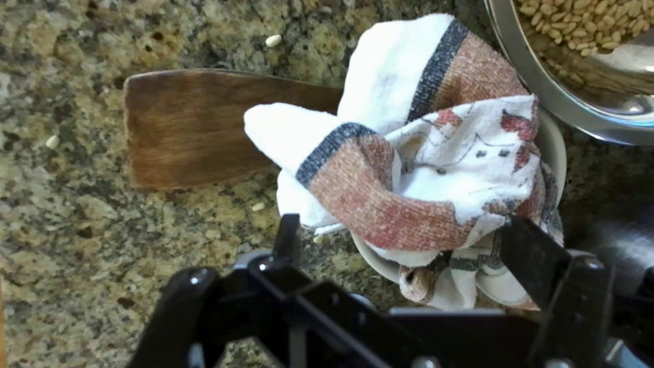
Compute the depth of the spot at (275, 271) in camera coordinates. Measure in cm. 11.1 cm
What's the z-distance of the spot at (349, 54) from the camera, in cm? 24.0 cm
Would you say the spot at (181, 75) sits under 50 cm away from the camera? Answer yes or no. yes
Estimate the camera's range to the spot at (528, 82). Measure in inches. 7.7 in
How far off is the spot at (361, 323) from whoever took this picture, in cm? 8.3 cm
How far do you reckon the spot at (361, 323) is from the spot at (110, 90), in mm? 221 mm
